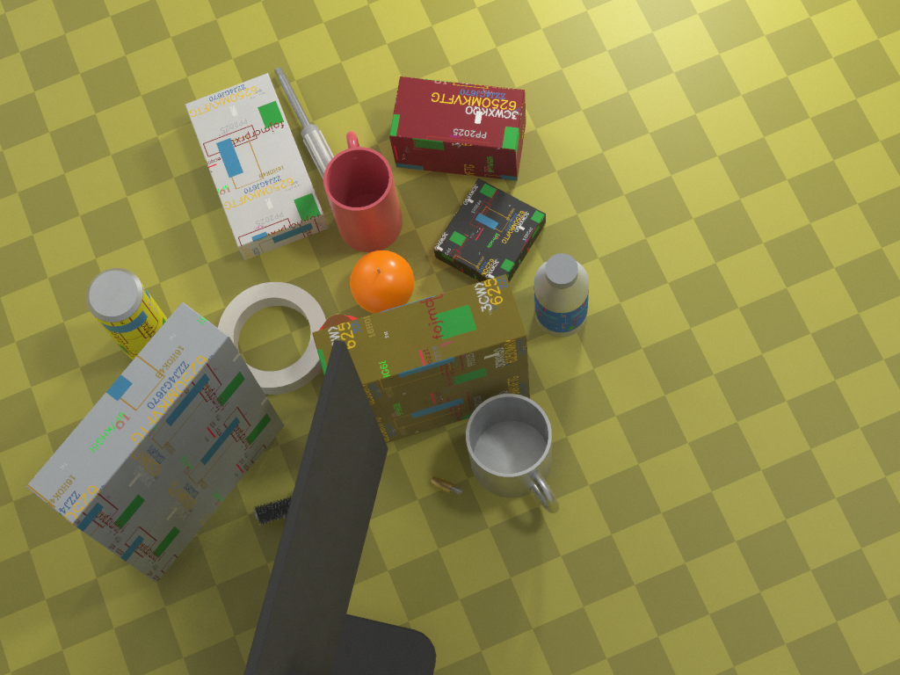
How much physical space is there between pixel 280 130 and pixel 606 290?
14.39 inches

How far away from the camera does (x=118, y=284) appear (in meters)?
1.458

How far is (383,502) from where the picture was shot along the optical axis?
4.972 feet

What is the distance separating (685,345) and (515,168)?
0.797 feet

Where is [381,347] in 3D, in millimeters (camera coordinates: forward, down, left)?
(1355, 9, 58)

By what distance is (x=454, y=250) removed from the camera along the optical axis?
5.127 ft

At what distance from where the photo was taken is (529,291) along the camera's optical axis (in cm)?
157.3

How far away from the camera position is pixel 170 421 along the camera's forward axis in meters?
1.286

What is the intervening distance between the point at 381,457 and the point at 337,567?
0.465ft

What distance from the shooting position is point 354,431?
1271 millimetres

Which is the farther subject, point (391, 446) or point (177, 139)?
point (177, 139)

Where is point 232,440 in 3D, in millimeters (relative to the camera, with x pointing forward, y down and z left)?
(1443, 94, 197)

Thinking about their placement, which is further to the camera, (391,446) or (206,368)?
(391,446)

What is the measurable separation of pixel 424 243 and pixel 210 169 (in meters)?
0.228

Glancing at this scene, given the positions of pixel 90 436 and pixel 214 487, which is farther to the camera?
pixel 214 487

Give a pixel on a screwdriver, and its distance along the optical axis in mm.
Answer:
(308, 130), 1622 mm

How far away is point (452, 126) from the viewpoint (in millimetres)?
1553

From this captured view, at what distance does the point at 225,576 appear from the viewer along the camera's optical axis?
1.503 meters
